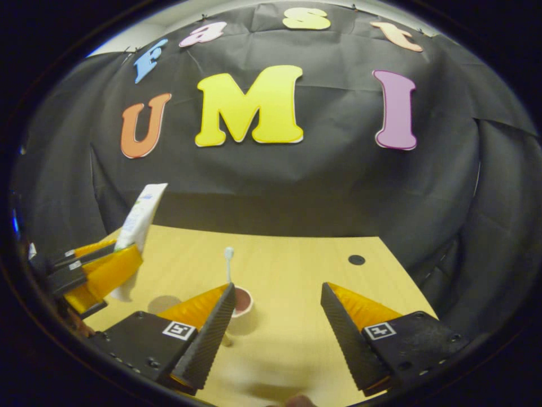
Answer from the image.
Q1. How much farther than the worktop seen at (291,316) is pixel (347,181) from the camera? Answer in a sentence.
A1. Relative to the worktop seen at (291,316), pixel (347,181) is further back by 19.9 centimetres.

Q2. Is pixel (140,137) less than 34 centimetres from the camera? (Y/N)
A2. N

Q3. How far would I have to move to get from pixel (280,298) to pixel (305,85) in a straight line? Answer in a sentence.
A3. The vector from pixel (280,298) to pixel (305,85) has a length of 65.1 centimetres.

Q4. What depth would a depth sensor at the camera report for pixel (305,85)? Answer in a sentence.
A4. In this image, the depth of pixel (305,85) is roughly 42.5 centimetres.

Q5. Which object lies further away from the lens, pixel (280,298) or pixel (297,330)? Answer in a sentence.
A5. Comparing pixel (297,330) and pixel (280,298), the more distant object is pixel (280,298).

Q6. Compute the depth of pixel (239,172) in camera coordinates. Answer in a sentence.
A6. The camera sees pixel (239,172) at a depth of 54.0 centimetres.

